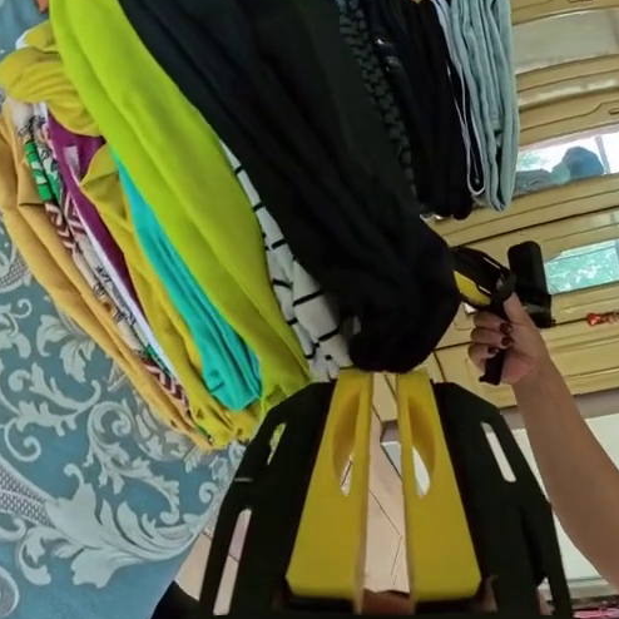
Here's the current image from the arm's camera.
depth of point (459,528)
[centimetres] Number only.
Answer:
6.0
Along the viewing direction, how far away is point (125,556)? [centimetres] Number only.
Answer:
31.8
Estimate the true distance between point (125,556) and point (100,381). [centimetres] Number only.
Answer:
20.6
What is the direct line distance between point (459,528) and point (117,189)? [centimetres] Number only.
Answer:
40.8
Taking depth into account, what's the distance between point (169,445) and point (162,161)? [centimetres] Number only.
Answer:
32.7
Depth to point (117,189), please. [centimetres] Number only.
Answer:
34.3
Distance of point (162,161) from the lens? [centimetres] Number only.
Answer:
29.8
